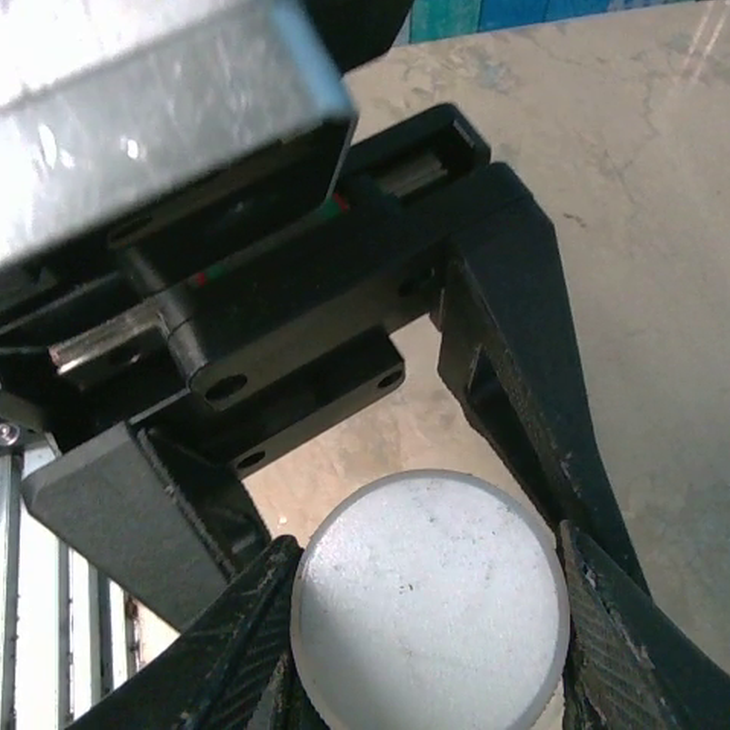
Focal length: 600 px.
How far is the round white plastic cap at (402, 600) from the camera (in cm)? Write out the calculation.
Actual span ≈ 3.8 cm
Edges: (293, 600), (566, 600)
Apparent span = 566 - 293 = 273 px
Depth = focal length × actual span / apparent span = 600 × 3.8 / 273 = 8.4 cm
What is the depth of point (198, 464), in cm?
11.9
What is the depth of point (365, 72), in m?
0.58
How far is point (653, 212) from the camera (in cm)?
50.6
